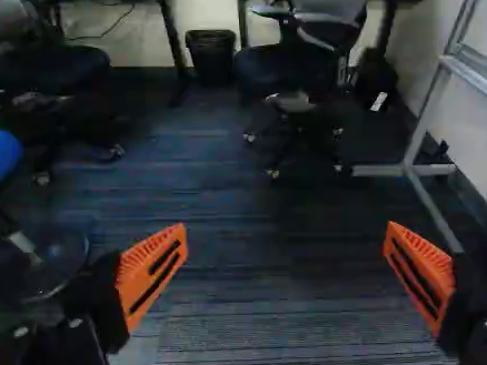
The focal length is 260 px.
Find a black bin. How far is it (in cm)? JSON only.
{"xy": [211, 47], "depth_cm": 204.4}
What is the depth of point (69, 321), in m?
0.099
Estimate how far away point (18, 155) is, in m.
0.730
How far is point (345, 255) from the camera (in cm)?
109.7
